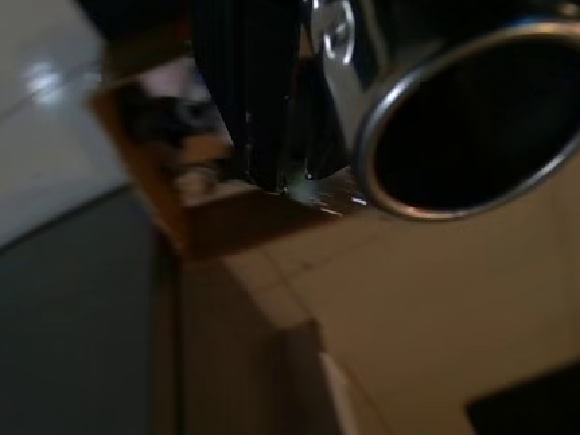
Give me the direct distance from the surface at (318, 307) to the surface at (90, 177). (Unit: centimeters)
I get 56.7 cm.
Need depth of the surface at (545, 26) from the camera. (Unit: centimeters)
Close to 6.9 cm.
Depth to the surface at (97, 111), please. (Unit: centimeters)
That's 63.0 cm.
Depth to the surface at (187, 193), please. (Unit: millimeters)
The surface at (187, 193) sits about 864 mm away.
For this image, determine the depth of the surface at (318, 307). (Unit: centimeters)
Roughly 117.0 cm.
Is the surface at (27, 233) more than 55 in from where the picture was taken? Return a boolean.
False
